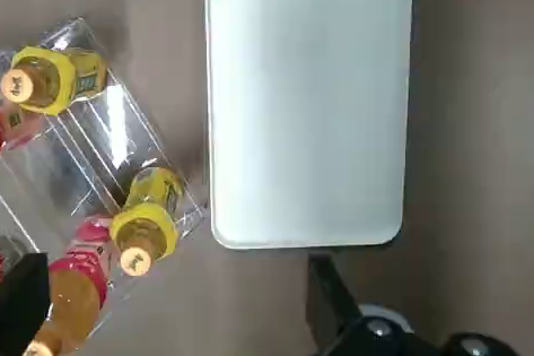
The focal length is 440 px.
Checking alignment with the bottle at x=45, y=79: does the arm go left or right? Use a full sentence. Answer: The bottle at x=45, y=79 is positioned to the gripper's left.
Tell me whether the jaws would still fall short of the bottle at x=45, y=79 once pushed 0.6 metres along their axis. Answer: no
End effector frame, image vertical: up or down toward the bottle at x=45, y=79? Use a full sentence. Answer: From the wrist cam's viewpoint, getting the tool on the bottle at x=45, y=79 means going up.
